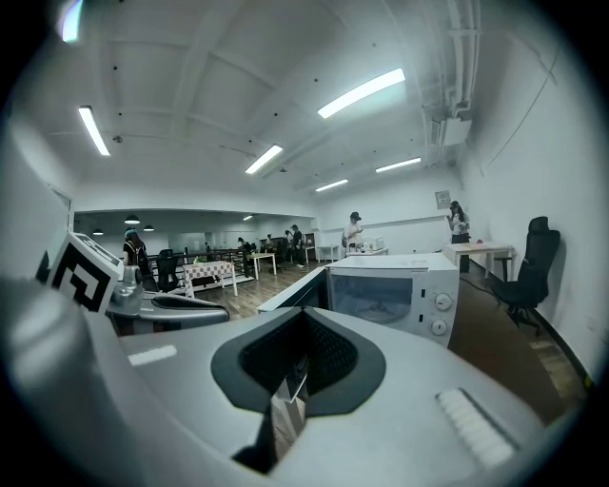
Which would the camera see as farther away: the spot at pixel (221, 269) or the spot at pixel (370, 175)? The spot at pixel (370, 175)
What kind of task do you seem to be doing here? Something involving a kitchen appliance
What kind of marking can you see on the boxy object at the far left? A black-and-white square marker pattern
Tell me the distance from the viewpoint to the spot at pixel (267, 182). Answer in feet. 15.6 ft
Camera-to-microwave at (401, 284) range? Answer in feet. 1.4 ft
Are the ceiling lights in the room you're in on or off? They're on
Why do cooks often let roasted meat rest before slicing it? Resting helps the meat keep more of its juices when it's cut.
